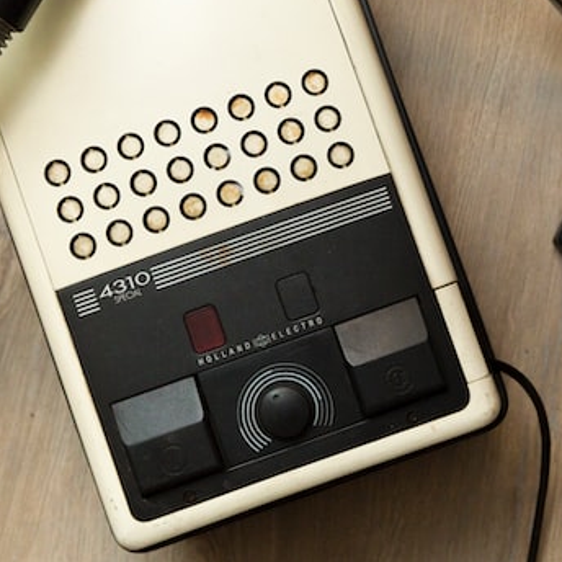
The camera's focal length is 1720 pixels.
**Question:** Teleop here, how wide is the control panel button at <167, 437> so I can set the jaws (centimeters)? A rough figure will do. Leave out the unit.
**Answer:** 5

**Question:** What's the real length of the black control panel, longest dimension (centimeters)? A rough figure will do. Leave out the unit.
**Answer:** 22

**Question:** How long would a straight line from the control panel button at <167, 437> to the black control panel at <265, 350> be (centimeters)? A rough figure will do. Leave out the unit.
**Answer:** 8

